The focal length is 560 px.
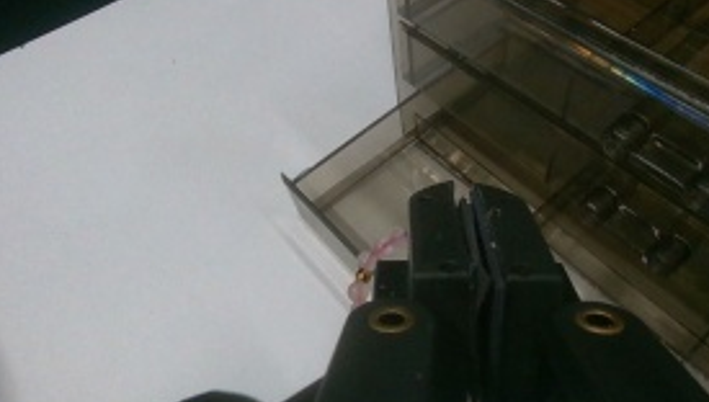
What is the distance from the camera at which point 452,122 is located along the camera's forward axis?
23.1 centimetres

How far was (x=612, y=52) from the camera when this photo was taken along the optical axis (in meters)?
0.144

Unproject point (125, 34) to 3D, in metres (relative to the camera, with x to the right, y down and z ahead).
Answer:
(-0.136, -0.100, 0.349)

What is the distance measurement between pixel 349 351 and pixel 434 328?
0.038 ft

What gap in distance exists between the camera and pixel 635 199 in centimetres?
16.5

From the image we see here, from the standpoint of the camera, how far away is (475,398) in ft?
0.274

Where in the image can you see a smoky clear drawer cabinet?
(697, 88)

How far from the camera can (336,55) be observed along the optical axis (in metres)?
0.312

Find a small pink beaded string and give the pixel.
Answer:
(364, 274)

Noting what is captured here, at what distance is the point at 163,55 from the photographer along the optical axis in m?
0.333

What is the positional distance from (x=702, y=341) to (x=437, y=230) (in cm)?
15.8

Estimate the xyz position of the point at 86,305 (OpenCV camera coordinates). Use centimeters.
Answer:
(-11.1, 4.3, 24.3)

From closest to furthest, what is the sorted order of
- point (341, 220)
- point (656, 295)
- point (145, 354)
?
point (656, 295) < point (145, 354) < point (341, 220)

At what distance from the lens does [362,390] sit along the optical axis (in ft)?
0.200

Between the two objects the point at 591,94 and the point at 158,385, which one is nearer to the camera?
the point at 591,94

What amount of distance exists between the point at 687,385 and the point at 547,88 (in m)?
0.128

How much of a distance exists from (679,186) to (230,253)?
6.97 inches

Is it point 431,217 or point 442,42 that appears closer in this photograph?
point 431,217

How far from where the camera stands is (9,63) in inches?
13.68
